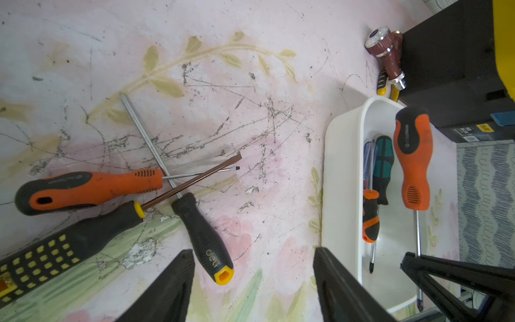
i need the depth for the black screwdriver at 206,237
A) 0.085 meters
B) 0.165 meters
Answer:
B) 0.165 meters
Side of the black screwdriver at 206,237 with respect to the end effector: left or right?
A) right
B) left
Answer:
B) left
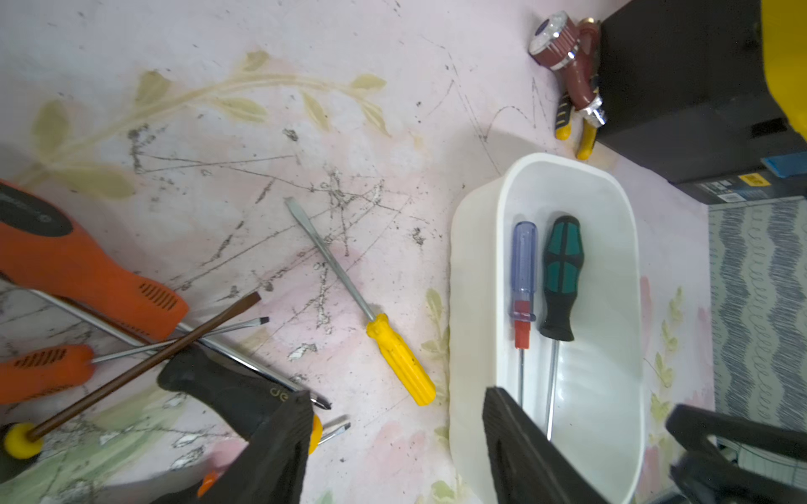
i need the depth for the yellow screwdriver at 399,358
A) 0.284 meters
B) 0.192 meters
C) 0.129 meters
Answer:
B) 0.192 meters
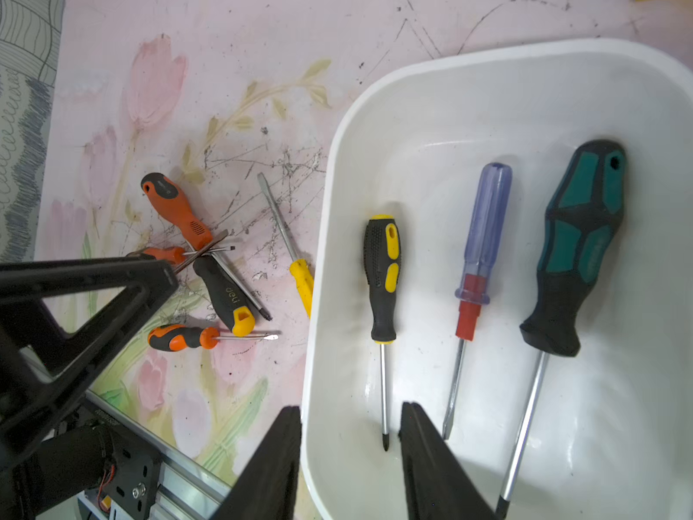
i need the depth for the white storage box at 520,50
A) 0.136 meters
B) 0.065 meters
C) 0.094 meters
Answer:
A) 0.136 meters
